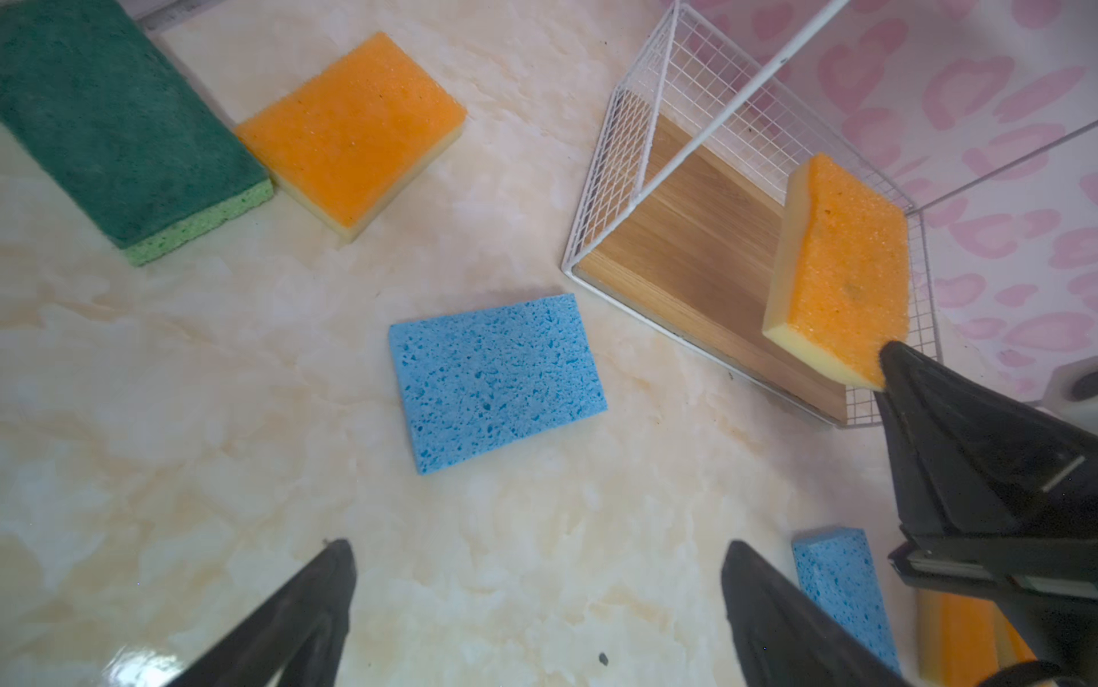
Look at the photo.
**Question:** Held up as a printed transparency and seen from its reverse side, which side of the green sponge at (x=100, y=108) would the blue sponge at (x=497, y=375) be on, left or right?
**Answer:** left

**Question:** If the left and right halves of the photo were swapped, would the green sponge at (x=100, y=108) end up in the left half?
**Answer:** no

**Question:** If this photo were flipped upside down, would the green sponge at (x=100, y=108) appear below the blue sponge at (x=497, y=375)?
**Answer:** yes

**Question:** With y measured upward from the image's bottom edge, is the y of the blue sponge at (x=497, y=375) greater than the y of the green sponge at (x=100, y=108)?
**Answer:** no

